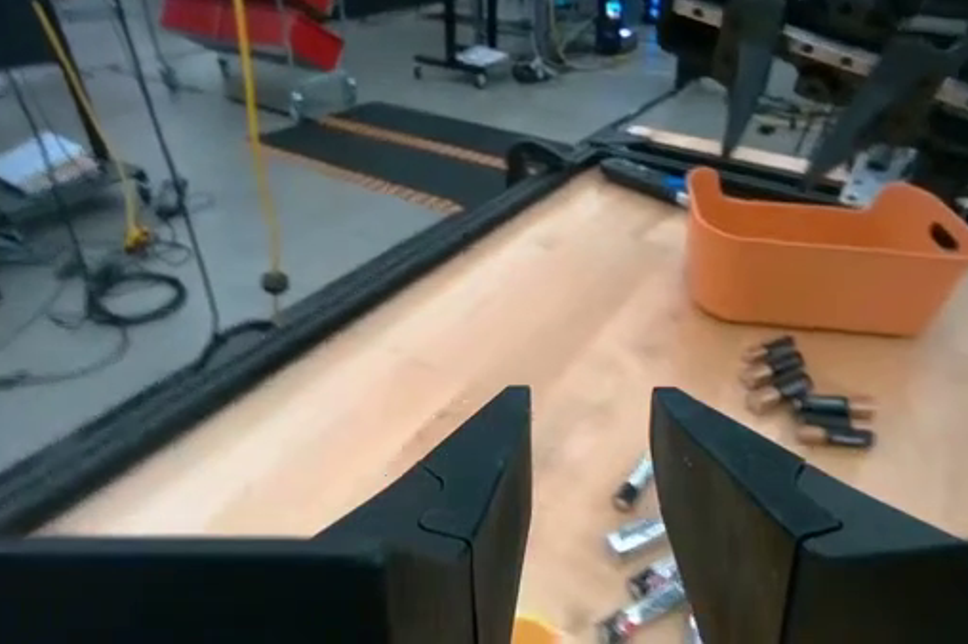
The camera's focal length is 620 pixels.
Which horizontal and vertical shift centers the end effector on the silvery battery @ x=643, y=532 (centimetres)? Return JSON. Count right and down as positive.
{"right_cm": 3.8, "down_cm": 15.3}

Would a 7 centimetres advance of the TCP along its approach vector fall short of the silvery battery @ x=643, y=532? Return JSON.
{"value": true}

